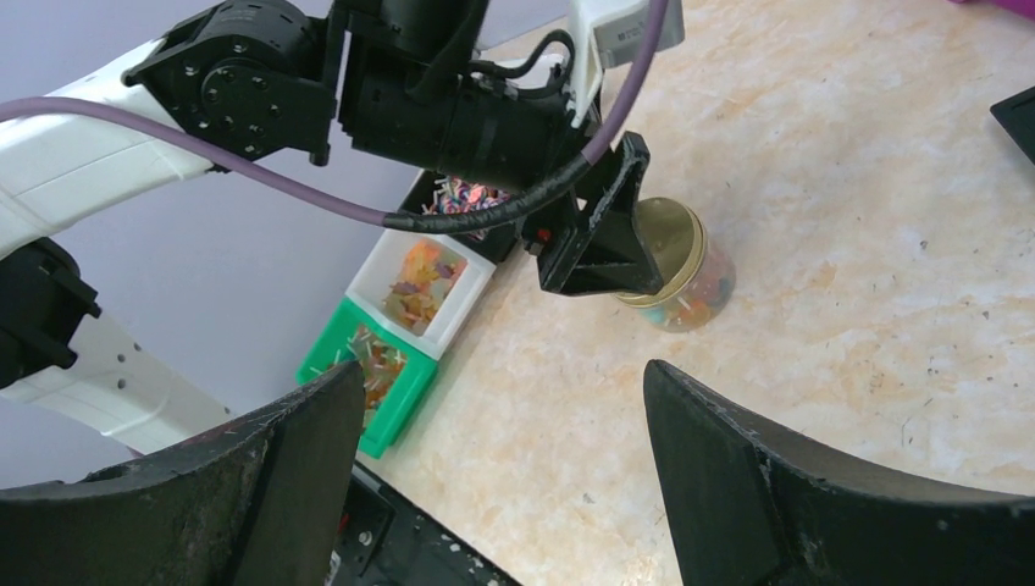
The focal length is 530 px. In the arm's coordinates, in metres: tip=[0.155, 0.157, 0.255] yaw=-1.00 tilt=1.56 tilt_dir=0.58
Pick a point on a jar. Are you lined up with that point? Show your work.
Jar: at (698, 274)
Where the gripper would land, going straight down: (795, 546)
Error right in the image ~ 0.006 m, after correcting for the viewing angle (in raw pixels, the point is left of the landing spot)
Error up in the image ~ 0.165 m
Image right, in the arm's axes = (cos(yaw), sin(yaw)) = (cos(-1.00), sin(-1.00)) = (0.540, -0.841)
Image up, in the arm's axes = (-sin(yaw), cos(yaw)) = (0.841, 0.540)
Move = error right * image right + error up * image up = 0.006 * (0.540, -0.841) + 0.165 * (0.841, 0.540) = (0.142, 0.084) m
Target = tip + move = (0.155, 0.157) + (0.142, 0.084) = (0.297, 0.241) m
Distance to move = sqrt(0.142**2 + 0.084**2) = 0.165 m
Lined up (within 0.02 m)? 0.165 >= 0.02, so no
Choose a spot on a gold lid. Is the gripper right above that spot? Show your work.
Gold lid: at (667, 220)
Where the gripper would land, going straight down: (795, 546)
Error right in the image ~ 0.002 m
Error up in the image ~ 0.204 m
Image right, in the arm's axes = (cos(yaw), sin(yaw)) = (cos(-1.00), sin(-1.00)) = (0.540, -0.841)
Image up, in the arm's axes = (-sin(yaw), cos(yaw)) = (0.841, 0.540)
Move = error right * image right + error up * image up = 0.002 * (0.540, -0.841) + 0.204 * (0.841, 0.540) = (0.173, 0.108) m
Target = tip + move = (0.155, 0.157) + (0.173, 0.108) = (0.328, 0.265) m
Distance to move = sqrt(0.173**2 + 0.108**2) = 0.204 m
Lined up (within 0.02 m)? 0.204 >= 0.02, so no
